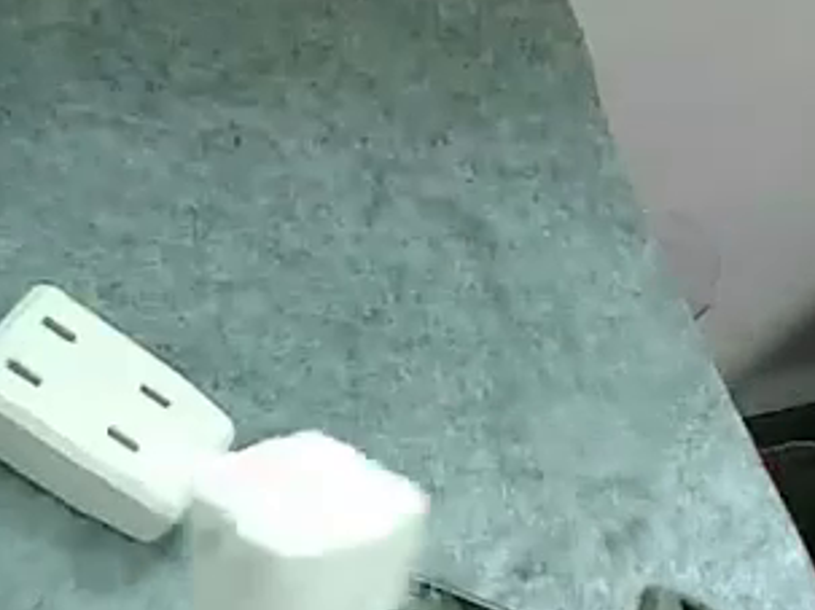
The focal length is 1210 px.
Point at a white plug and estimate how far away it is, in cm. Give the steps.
Pixel: (57, 396)
Edges: (42, 485), (136, 345)
Apparent size = √((136 − 42)² + (485 − 345)²) = 169 px
Real size ≈ 3.3 cm
Distance from the camera = focal length × real size ÷ apparent size = 1210 × 3.3 ÷ 169 = 23.6 cm
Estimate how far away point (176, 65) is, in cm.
30.7
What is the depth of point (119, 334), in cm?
24.3
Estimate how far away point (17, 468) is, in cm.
24.1
